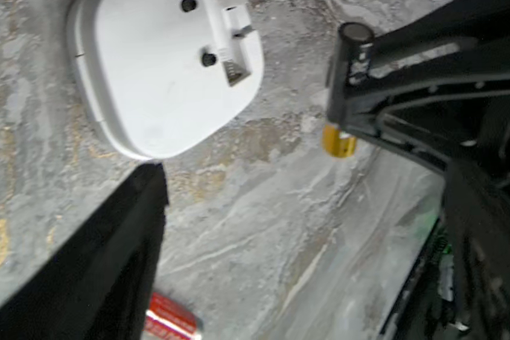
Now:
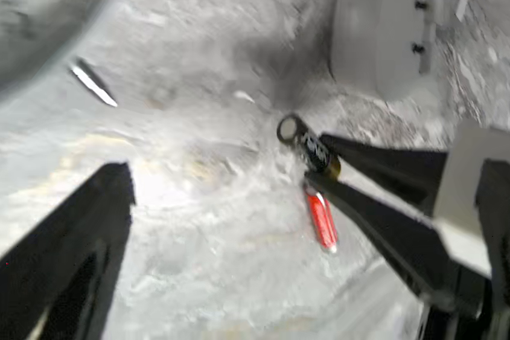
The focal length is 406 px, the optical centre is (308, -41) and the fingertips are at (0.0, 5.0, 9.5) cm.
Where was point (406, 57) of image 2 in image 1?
[199, 74]
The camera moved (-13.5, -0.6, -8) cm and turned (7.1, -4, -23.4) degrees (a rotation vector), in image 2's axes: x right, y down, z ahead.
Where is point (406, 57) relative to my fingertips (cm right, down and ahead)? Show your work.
In image 1: (199, 74)
Lens distortion: small
Corrected for the turn = (199, 74) rotated by (-7.1, 4, 23.4) degrees = (178, 77)
Disparity in x = 178 - 406 = -228 px
Pixels from centre = 178 - 308 = -130 px
Depth = (focal length * move right - pixels from centre * move ahead) / disparity = (406 * (-13.5) - (-130) * (-8)) / (-228) = (-5481 - 1040) / (-228) = -6521 / (-228) = 28.6 cm
Right of the camera ≈ 6.9 cm
Down from the camera ≈ 6.4 cm
Offset = (right, down, depth) - fingertips = (6.9, 6.4, 28.6) - (0.0, 5.0, 9.5) = (6.9, 1.4, 19.1) cm
If I closed now, would that point be between the fingertips? no
